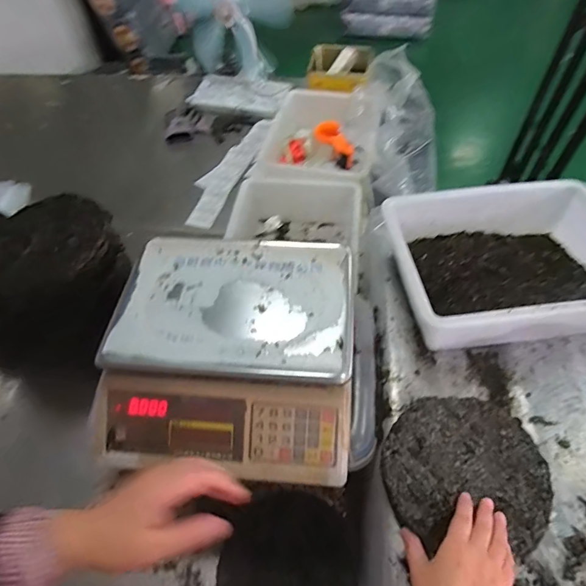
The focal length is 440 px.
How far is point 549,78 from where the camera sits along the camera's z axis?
1.401m

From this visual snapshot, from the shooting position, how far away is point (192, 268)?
2.141 feet

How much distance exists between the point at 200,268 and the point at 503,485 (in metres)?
0.497

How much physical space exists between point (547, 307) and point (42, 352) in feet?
3.083

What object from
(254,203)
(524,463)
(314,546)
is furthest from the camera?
(254,203)

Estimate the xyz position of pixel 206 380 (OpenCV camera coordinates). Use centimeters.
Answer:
(-11.1, 11.2, 56.7)

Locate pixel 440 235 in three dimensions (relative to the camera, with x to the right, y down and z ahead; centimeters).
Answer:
(26.9, -10.5, 80.5)

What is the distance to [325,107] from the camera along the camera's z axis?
1.232m

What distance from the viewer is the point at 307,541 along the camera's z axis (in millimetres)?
665

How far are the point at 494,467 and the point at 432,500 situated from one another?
9.4 cm

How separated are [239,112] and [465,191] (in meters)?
0.874

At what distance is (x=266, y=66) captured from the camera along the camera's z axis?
1.518 metres

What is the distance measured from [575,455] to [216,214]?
88.2 centimetres

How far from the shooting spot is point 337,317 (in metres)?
0.584

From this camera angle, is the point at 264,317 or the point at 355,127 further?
the point at 355,127

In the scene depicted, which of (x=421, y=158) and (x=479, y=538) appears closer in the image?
(x=479, y=538)

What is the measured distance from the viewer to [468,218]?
788mm

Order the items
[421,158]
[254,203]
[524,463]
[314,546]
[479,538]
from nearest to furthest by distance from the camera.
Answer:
1. [479,538]
2. [524,463]
3. [314,546]
4. [254,203]
5. [421,158]

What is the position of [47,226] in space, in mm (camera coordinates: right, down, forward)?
(-408, -111, 736)

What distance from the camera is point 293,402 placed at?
1.814 ft

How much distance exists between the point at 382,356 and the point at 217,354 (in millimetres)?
266

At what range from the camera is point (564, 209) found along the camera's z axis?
79.0cm

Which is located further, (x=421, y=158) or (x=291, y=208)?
(x=421, y=158)
